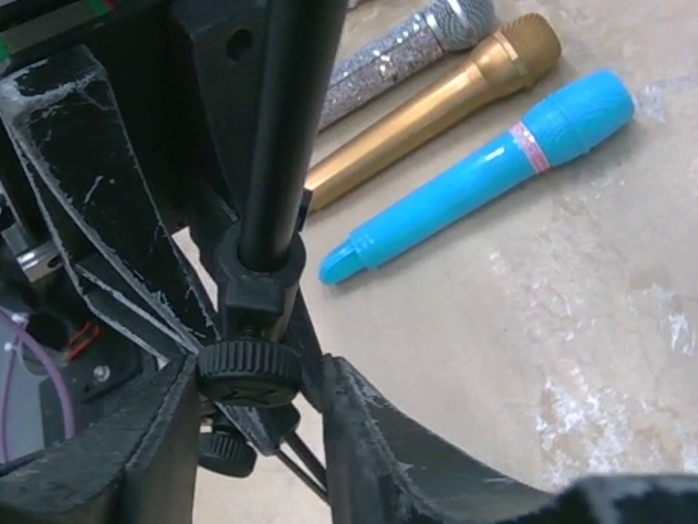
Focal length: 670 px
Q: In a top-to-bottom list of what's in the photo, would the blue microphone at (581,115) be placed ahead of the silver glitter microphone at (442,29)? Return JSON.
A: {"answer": "no"}
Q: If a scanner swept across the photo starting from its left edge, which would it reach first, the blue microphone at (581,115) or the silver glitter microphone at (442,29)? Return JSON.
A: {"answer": "the silver glitter microphone"}
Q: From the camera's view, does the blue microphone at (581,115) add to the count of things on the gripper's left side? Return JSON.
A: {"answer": "no"}
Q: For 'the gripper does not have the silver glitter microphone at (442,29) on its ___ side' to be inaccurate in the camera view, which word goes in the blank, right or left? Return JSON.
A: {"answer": "right"}
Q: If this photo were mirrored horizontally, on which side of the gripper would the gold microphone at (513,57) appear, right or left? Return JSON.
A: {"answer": "left"}
